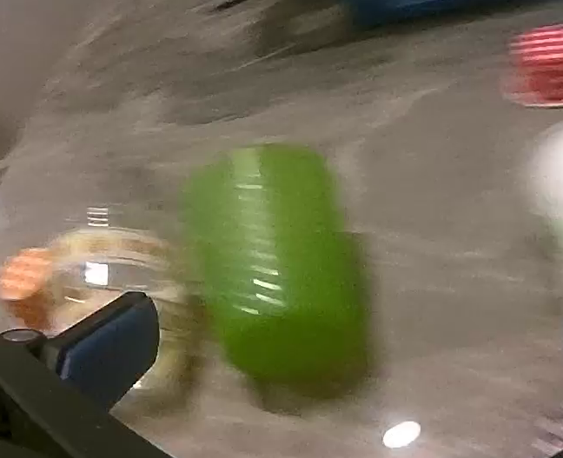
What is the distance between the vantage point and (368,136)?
370 mm

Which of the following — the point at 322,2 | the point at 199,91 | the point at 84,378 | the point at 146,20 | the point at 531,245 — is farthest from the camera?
the point at 146,20

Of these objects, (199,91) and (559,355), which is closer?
(559,355)

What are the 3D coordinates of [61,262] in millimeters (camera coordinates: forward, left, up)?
(276, 97, -16)

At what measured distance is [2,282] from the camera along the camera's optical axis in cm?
34.0

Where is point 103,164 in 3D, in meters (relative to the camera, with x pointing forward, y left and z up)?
(0.435, 0.123, 0.042)

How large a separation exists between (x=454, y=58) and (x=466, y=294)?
0.185 metres

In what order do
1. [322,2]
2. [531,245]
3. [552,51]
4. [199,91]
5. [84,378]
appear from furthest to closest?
[322,2]
[199,91]
[552,51]
[531,245]
[84,378]

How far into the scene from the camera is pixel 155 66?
509 millimetres

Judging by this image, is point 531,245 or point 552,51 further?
point 552,51

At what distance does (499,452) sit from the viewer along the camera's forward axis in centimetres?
22.6

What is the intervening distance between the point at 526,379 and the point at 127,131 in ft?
1.057

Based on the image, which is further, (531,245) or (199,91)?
(199,91)

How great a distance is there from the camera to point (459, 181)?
325mm

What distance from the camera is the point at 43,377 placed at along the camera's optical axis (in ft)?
0.274

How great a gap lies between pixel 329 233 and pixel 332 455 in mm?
91

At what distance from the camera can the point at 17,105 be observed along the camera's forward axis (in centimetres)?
79.2

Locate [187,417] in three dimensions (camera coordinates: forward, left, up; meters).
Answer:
(0.281, 0.043, -0.085)

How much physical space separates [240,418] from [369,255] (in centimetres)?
10.0

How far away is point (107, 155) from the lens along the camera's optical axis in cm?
44.1

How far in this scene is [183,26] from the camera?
0.544 metres

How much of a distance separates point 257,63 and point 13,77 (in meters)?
0.448

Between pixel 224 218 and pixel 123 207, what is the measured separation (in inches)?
5.92
